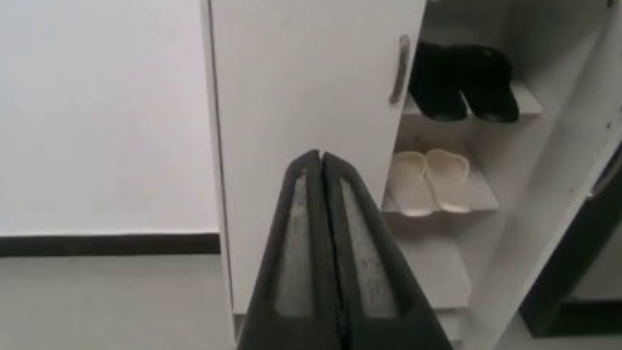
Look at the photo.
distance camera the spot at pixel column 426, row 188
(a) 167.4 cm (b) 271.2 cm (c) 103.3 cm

c

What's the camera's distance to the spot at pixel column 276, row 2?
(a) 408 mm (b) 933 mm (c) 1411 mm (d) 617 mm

d

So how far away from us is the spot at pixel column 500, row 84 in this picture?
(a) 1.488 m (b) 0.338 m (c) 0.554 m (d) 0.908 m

d

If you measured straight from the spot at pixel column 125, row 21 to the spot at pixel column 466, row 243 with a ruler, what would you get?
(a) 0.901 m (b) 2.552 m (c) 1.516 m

a

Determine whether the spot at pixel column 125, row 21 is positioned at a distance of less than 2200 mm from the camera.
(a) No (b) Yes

b

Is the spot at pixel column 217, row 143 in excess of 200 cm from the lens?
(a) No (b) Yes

a

